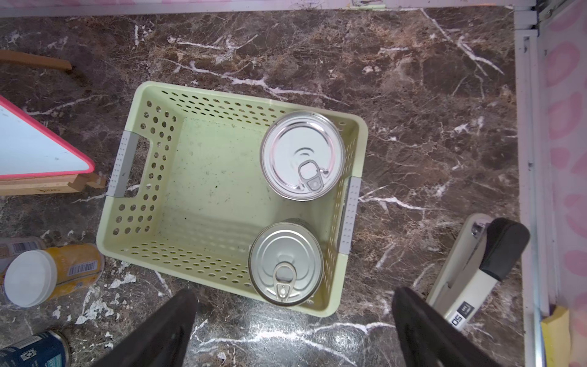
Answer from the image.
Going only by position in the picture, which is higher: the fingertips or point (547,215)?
Point (547,215).
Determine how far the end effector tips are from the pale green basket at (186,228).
284 millimetres.
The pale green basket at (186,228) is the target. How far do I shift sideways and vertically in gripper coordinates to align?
Left by 168 millimetres, down by 116 millimetres.
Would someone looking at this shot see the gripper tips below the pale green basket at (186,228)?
Yes.
